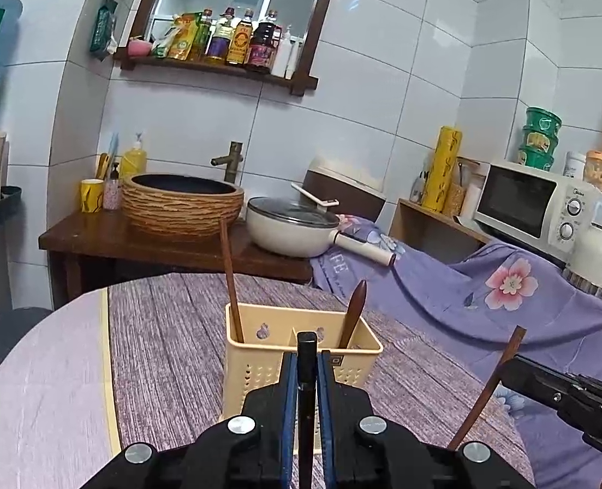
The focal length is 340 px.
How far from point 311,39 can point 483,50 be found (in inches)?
32.02

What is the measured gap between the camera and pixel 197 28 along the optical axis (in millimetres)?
968

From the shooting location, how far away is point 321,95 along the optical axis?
48.72 inches

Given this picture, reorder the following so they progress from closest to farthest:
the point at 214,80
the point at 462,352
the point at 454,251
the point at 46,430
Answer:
the point at 46,430 < the point at 462,352 < the point at 214,80 < the point at 454,251

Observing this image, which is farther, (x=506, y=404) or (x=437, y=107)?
(x=437, y=107)

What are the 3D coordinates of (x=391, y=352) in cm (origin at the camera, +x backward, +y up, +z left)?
(-57.6, -19.6, -16.5)

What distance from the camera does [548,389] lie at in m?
0.13

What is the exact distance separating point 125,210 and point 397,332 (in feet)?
2.59

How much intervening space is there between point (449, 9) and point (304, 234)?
1.35 m

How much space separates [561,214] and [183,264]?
3.495ft

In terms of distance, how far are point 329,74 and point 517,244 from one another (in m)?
0.94

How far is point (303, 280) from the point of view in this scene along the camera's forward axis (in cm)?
93.9

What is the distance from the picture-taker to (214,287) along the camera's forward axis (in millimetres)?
672

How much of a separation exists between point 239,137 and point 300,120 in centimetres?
24.3

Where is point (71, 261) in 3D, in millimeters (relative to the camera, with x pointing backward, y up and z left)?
(-774, -31, 640)

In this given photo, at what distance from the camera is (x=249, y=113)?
3.931 feet

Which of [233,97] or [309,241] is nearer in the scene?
[309,241]

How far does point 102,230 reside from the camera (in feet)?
2.81

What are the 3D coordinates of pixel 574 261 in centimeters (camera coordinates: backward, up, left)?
(-62.9, -2.3, -68.1)

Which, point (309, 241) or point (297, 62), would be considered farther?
point (297, 62)

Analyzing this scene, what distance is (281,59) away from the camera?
1.08 m

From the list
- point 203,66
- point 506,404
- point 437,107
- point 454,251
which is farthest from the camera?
point 437,107

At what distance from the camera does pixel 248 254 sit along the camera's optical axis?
92.1 cm
